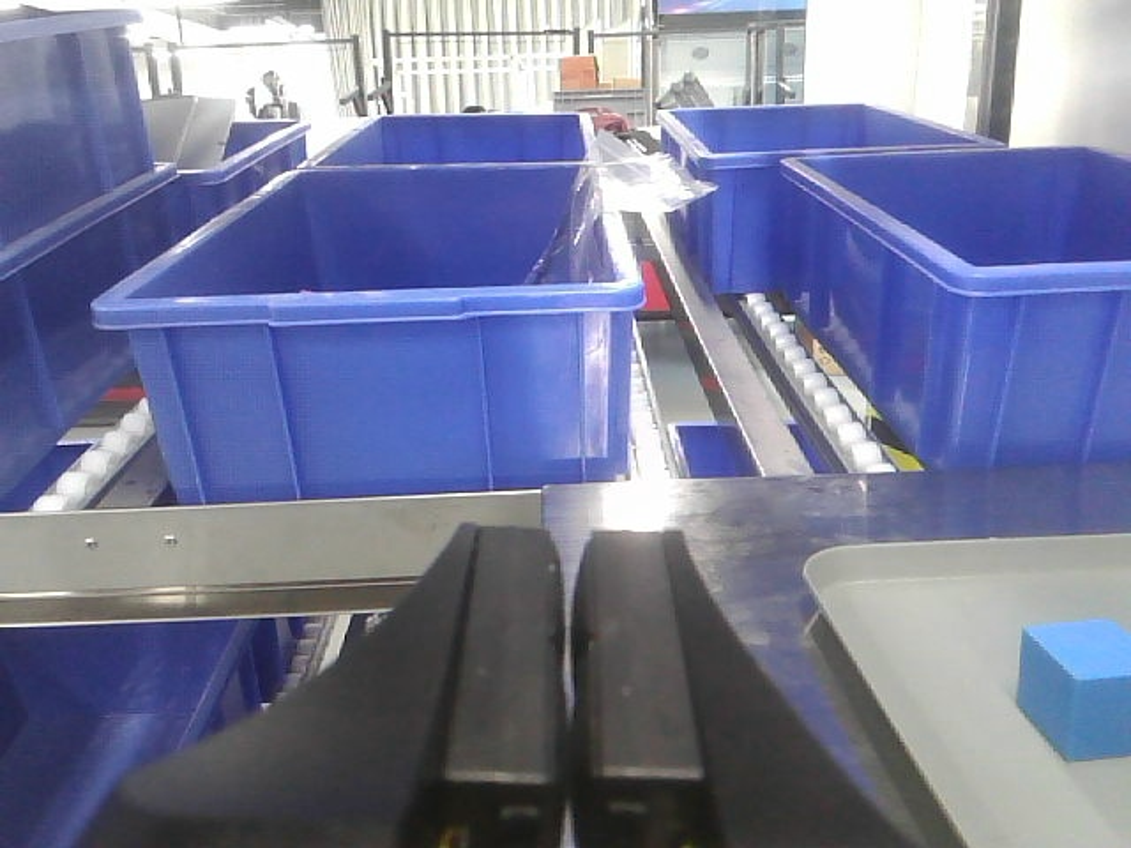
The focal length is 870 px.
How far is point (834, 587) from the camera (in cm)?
43.2
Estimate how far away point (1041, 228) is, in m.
0.990
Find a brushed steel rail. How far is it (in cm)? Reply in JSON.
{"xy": [250, 539], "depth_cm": 61.0}
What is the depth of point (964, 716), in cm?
34.0
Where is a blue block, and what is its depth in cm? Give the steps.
Pixel: (1077, 686)
Edge pixels: (1073, 622), (1073, 760)
Apparent span = 760 − 622 = 138 px
Real span ≈ 4.9 cm
Depth = focal length × real span ÷ apparent span = 870 × 4.9 ÷ 138 = 30.9 cm
